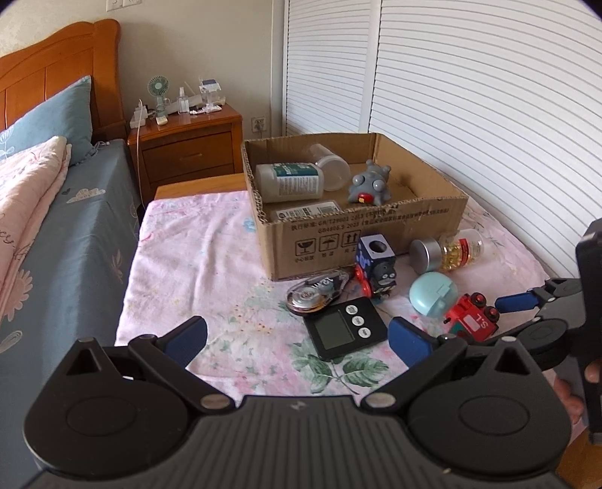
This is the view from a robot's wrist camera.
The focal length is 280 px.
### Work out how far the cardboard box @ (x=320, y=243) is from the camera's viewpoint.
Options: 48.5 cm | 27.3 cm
27.3 cm

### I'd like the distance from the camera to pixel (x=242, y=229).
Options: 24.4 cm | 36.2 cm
36.2 cm

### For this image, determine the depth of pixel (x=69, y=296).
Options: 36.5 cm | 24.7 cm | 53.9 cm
36.5 cm

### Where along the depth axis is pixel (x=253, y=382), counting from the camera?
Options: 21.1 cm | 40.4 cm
21.1 cm

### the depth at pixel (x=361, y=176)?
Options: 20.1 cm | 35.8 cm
35.8 cm

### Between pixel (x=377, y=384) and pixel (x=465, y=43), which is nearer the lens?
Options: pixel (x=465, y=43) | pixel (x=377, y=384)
pixel (x=377, y=384)

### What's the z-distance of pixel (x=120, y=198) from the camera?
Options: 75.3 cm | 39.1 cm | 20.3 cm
75.3 cm

